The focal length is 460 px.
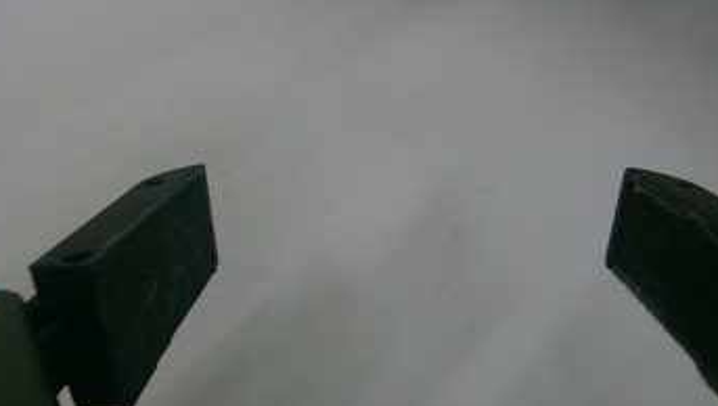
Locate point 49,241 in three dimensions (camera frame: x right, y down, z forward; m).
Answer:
(-0.091, 0.011, 0.138)

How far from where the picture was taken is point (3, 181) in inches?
5.73

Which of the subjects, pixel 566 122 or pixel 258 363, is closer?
pixel 258 363

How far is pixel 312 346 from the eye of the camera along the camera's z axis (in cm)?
13.2

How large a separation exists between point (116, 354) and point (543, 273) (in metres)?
0.13

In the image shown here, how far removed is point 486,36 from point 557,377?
0.15 m

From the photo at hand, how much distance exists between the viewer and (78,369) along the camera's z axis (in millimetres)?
69

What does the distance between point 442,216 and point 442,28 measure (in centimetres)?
9.8

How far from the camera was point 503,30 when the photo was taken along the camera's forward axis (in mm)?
210

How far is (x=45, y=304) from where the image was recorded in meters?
0.07

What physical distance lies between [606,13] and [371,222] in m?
0.18

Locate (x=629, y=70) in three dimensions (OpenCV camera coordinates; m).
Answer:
(0.129, -0.063, 0.208)

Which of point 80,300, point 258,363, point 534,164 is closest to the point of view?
point 80,300

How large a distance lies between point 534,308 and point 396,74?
0.348 feet

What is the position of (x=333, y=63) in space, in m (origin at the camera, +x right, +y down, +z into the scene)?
(-0.010, -0.057, 0.186)

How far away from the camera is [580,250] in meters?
0.16

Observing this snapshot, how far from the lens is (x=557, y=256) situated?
0.509 ft

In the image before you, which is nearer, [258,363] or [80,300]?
[80,300]

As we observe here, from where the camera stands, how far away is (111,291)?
0.07 meters

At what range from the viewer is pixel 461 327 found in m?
0.14

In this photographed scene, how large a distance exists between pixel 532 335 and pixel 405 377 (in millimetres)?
43

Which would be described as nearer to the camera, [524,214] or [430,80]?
[524,214]

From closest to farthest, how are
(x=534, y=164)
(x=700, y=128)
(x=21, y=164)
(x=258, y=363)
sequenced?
(x=258, y=363), (x=21, y=164), (x=534, y=164), (x=700, y=128)
